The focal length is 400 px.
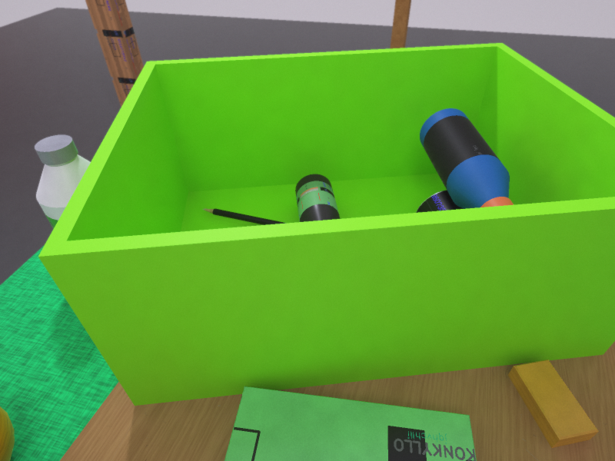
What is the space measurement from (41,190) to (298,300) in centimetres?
26.5

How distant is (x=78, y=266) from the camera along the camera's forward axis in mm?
221

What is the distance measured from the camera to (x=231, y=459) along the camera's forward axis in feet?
0.91

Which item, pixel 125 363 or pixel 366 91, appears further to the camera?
pixel 366 91

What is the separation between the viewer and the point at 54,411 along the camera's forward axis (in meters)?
0.33

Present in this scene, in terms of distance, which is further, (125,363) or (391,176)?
(391,176)

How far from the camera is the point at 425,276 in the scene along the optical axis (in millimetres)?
258

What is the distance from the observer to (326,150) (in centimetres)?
52.1

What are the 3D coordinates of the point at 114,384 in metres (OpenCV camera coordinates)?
(-0.164, 0.131, 0.343)

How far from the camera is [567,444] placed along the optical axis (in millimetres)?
297

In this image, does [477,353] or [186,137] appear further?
[186,137]

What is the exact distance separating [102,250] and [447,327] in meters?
0.24

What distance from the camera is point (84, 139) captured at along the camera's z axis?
2513 mm

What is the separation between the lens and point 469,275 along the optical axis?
26.2 cm

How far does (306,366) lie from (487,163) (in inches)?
9.33

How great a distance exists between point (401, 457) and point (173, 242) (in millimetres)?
209

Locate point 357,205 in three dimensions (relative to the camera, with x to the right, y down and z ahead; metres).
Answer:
(0.064, -0.032, 0.512)
